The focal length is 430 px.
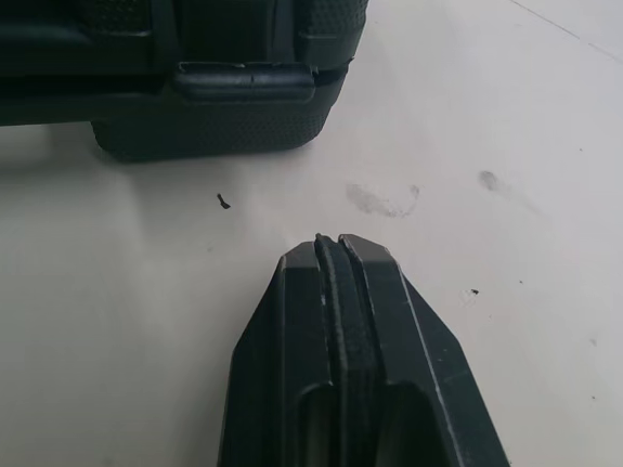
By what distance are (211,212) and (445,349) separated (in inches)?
3.16

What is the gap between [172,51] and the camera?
0.284ft

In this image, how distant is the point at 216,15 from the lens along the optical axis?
0.09 metres

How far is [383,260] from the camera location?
75 millimetres

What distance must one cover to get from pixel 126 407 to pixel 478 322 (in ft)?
0.31

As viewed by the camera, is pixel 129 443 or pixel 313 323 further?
pixel 129 443

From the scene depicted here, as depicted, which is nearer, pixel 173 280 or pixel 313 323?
pixel 313 323

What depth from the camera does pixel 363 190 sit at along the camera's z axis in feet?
0.46

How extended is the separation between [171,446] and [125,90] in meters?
0.08

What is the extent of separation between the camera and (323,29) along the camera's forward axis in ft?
0.32

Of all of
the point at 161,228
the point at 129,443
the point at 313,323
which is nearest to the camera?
the point at 313,323

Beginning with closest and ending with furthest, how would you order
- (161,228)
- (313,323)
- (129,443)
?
(313,323), (129,443), (161,228)

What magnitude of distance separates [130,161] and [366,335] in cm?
9.3

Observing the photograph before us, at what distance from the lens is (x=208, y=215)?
4.80 inches

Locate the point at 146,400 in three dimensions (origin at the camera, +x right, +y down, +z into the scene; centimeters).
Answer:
(-3.7, 3.7, 9.3)

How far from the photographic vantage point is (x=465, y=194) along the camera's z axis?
15.2cm

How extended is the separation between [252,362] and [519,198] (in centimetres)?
13.3

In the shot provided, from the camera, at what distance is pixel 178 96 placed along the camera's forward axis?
95 mm

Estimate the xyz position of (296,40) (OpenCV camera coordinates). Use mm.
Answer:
(-4, -44, 97)

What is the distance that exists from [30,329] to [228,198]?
6.0 cm

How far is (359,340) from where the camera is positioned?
61 mm

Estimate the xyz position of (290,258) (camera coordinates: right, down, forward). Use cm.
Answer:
(-0.4, 0.5, 7.7)
